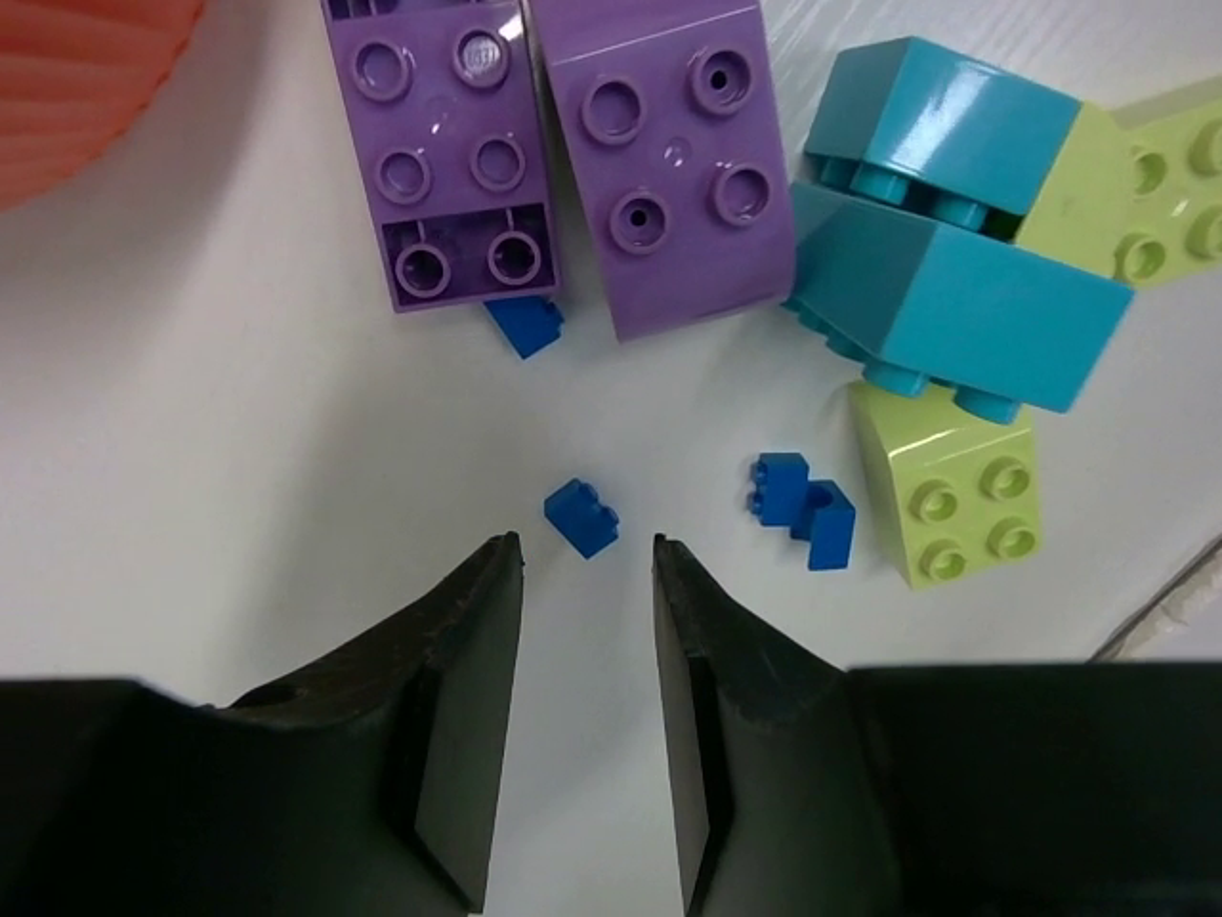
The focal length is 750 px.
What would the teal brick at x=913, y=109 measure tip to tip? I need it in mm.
about 41 mm
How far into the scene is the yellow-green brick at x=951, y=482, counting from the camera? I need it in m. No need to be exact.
about 0.16 m
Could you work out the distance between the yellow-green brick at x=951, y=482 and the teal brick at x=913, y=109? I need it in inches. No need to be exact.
about 3 in
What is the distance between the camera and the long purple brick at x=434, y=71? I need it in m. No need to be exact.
about 0.12 m
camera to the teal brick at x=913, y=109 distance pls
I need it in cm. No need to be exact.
about 12 cm
